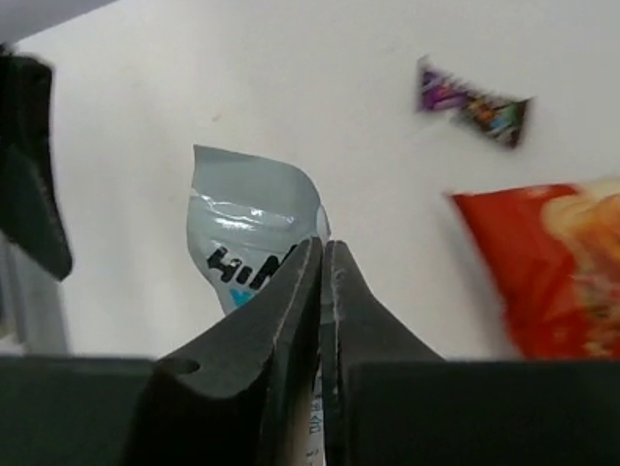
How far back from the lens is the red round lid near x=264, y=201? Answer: no red round lid in this image
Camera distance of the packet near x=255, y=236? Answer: about 15.9cm
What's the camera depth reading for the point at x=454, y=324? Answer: about 52.6cm
